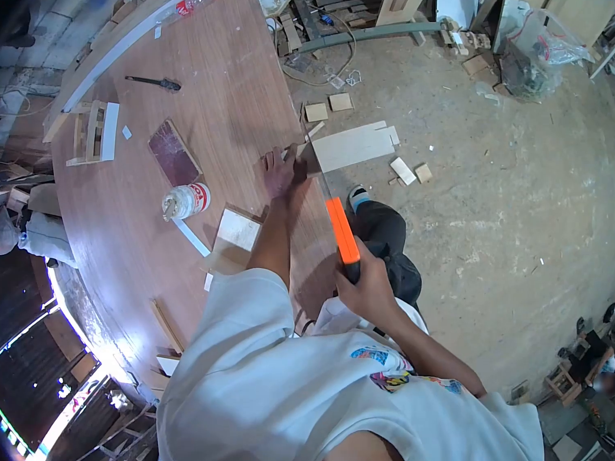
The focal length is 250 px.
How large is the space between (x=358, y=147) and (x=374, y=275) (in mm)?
335

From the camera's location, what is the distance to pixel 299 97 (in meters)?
1.230

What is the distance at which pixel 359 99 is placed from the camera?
47.01 inches

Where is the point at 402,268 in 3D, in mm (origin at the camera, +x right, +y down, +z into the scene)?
(204, 82, 507)

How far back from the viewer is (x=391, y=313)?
0.311 meters

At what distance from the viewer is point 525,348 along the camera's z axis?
5.007 ft

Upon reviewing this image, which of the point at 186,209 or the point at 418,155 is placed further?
the point at 418,155

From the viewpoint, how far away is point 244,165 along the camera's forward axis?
616mm

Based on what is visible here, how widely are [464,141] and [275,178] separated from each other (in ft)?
3.977

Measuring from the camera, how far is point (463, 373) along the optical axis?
300 millimetres

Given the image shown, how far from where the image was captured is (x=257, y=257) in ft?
1.209

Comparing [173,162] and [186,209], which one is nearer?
[186,209]

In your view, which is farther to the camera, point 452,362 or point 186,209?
point 186,209

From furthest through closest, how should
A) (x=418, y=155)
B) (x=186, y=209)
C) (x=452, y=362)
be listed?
1. (x=418, y=155)
2. (x=186, y=209)
3. (x=452, y=362)

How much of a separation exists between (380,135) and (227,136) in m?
0.384

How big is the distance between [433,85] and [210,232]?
1341mm

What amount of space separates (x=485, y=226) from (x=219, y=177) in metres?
1.506

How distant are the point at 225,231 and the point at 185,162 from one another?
22.6 centimetres

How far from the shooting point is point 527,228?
1237 millimetres

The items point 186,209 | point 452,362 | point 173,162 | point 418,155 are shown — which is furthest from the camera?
point 418,155

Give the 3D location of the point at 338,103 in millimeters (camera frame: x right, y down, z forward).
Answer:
(149, -680, 1215)

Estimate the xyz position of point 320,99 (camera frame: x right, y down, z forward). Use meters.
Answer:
(0.055, -0.699, 1.211)

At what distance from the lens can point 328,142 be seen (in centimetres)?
53.8
